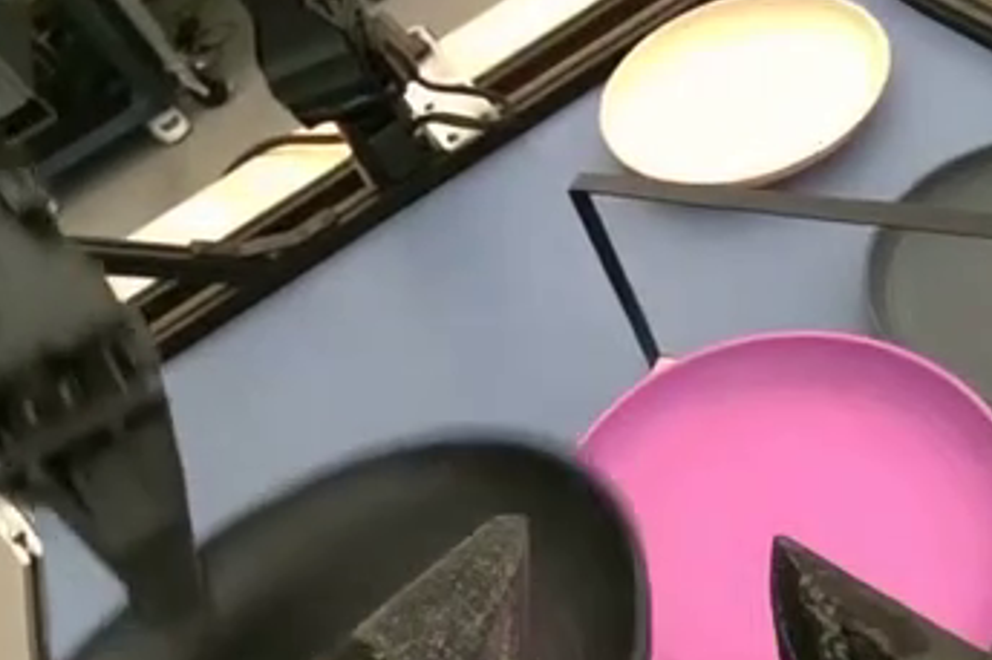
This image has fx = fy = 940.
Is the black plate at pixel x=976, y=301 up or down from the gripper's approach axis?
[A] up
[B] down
B
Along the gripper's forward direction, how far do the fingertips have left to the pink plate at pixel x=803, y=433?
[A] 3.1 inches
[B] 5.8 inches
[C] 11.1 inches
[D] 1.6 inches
C
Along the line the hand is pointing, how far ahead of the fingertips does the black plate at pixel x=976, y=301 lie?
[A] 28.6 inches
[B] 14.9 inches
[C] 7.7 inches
B
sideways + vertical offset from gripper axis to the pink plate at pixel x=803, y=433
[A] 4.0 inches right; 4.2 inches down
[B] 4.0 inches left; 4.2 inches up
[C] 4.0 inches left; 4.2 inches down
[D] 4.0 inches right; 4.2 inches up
A
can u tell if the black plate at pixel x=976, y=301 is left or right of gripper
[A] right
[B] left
A
